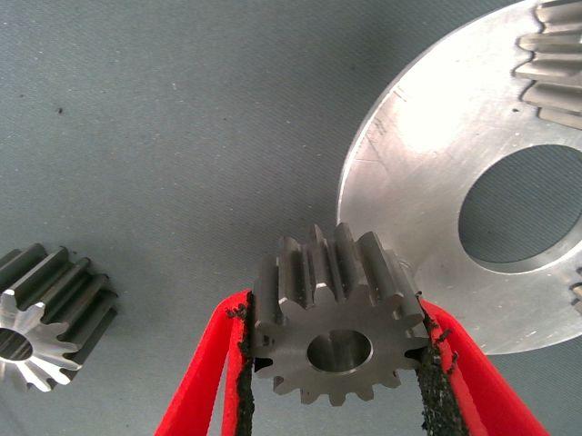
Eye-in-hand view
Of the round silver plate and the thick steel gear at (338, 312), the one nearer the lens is the thick steel gear.
